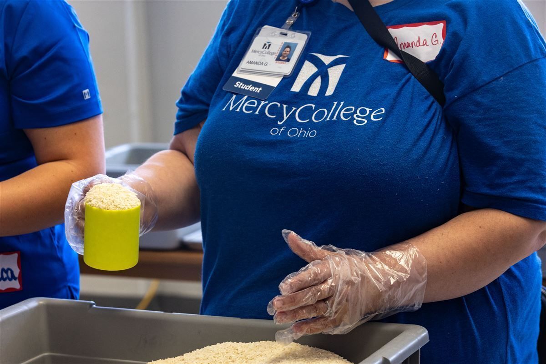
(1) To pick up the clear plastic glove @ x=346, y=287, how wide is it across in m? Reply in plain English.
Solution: For the clear plastic glove @ x=346, y=287, the width is 0.11 m.
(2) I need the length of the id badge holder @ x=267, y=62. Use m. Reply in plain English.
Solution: The maximum extent of the id badge holder @ x=267, y=62 is roughly 0.13 m.
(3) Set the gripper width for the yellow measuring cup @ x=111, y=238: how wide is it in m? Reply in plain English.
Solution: The width of the yellow measuring cup @ x=111, y=238 is 0.08 m.
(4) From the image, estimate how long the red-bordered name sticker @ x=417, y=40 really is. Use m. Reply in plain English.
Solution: Measured along its longest side, the red-bordered name sticker @ x=417, y=40 is about 0.09 m.
